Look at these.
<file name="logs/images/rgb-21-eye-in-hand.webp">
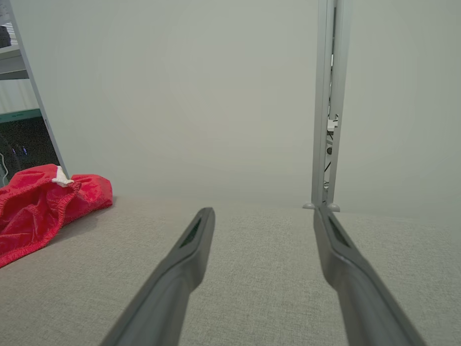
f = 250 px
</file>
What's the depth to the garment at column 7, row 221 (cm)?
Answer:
37.1 cm
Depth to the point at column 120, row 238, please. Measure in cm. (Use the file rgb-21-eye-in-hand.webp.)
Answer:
40.9 cm
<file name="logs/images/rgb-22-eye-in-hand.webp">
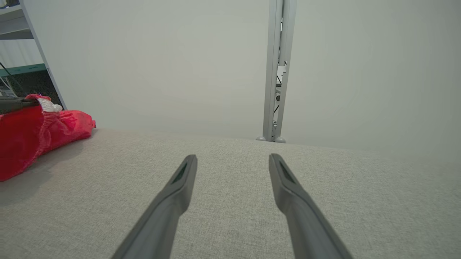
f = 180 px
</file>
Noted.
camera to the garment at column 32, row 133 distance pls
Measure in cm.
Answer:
29.6 cm
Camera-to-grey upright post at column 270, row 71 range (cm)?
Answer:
55.2 cm
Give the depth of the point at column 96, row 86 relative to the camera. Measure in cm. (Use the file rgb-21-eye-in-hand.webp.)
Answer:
81.5 cm
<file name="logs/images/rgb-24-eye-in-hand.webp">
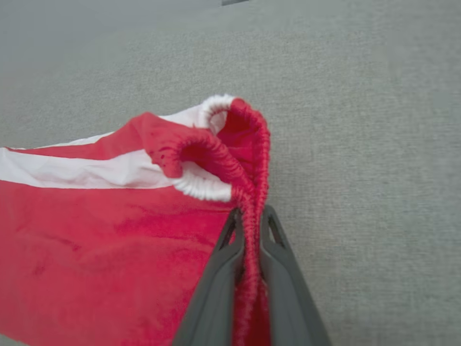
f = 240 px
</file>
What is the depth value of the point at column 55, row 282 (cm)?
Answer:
16.3 cm
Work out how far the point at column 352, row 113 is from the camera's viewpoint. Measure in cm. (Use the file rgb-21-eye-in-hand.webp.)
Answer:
57.7 cm
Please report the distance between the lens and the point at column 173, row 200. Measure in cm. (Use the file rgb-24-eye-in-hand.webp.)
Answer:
14.5 cm
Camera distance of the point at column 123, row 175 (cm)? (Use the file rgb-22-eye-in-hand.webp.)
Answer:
27.4 cm
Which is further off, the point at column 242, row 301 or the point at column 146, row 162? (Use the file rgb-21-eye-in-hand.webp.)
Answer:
The point at column 146, row 162
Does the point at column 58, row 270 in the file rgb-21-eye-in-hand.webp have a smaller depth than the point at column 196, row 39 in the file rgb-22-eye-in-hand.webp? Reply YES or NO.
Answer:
YES
